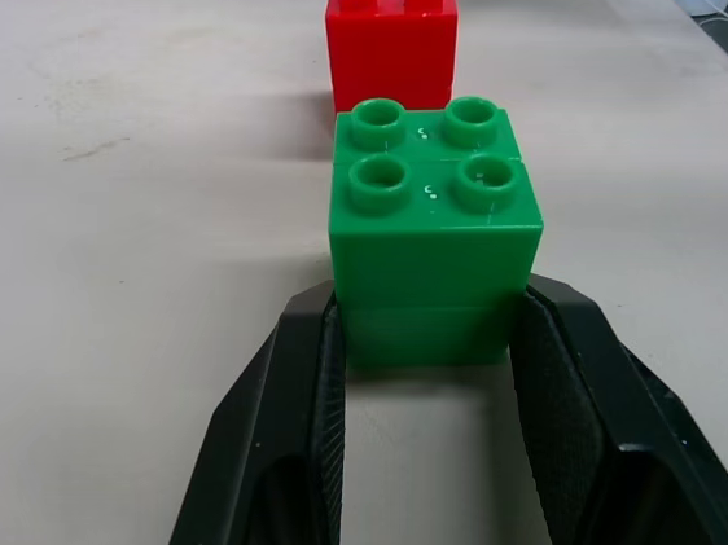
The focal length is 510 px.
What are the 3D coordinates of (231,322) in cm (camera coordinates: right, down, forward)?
(-2.6, 1.0, 10.1)

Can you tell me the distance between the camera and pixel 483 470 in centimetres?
8.3

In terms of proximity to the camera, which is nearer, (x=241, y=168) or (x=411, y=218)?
(x=411, y=218)

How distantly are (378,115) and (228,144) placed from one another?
2.32 inches

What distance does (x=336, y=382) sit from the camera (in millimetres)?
86

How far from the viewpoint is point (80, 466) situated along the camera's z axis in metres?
0.087

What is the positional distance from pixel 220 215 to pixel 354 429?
0.063m

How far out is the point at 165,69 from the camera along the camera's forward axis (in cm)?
16.9

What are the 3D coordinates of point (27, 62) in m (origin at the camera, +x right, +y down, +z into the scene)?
(-0.114, -0.071, 0.174)

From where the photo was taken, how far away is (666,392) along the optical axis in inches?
2.67

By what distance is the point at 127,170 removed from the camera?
5.40 inches

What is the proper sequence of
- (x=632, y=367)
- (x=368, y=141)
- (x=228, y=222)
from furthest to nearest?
(x=228, y=222) > (x=368, y=141) > (x=632, y=367)

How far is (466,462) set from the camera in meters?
0.084

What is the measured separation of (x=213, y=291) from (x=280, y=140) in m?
0.055

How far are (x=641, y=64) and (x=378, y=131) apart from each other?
0.409 feet

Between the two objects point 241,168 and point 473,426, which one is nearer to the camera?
point 473,426

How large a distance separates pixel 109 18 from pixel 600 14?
0.607 ft

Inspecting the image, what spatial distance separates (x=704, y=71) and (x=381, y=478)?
16.7 centimetres

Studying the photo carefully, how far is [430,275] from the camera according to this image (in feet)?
0.279

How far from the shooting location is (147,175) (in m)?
0.135

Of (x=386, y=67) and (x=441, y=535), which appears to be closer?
(x=441, y=535)

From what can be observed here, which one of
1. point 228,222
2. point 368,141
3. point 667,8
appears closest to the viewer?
point 368,141

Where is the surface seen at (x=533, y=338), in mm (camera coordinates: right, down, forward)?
(29, 11, 88)
